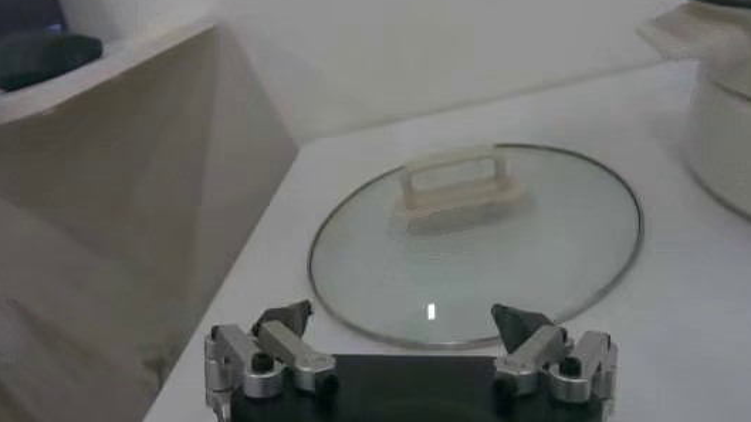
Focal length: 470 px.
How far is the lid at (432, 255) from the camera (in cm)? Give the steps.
Physical size ~ 26.8 cm
Endpoints: (314, 289), (635, 199)
Apparent size = sqrt((635 - 314)**2 + (289 - 199)**2) = 333 px
Distance = focal length * physical size / apparent size = 470 * 26.8 / 333 = 37.8 cm
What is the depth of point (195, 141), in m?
0.72
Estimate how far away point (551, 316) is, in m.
0.30
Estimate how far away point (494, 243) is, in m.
0.37
